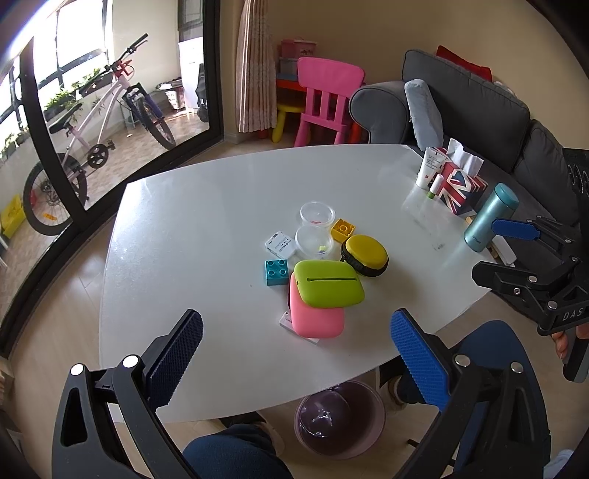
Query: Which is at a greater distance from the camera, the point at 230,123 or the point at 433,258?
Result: the point at 230,123
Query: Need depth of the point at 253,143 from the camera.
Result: 147.0cm
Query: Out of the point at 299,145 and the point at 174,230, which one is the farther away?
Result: the point at 299,145
